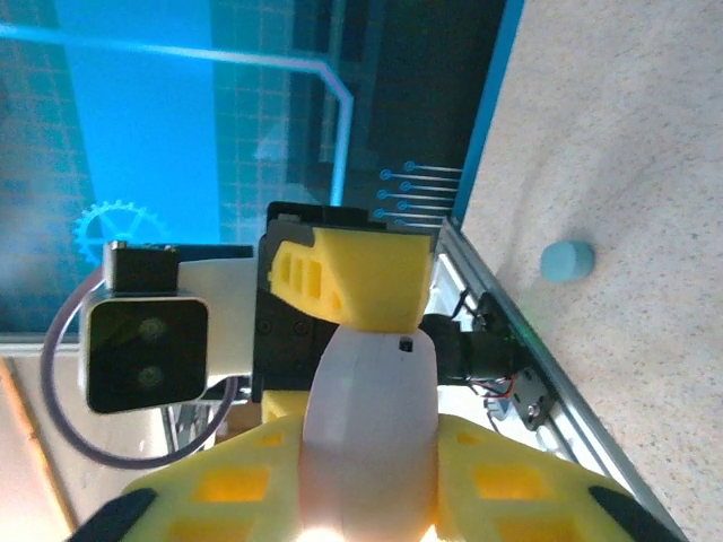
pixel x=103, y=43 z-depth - 0.591 meters
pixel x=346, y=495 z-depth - 0.076 meters
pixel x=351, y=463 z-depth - 0.077 meters
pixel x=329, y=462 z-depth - 0.078 meters
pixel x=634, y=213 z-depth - 0.390 meters
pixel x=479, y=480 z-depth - 0.066 meters
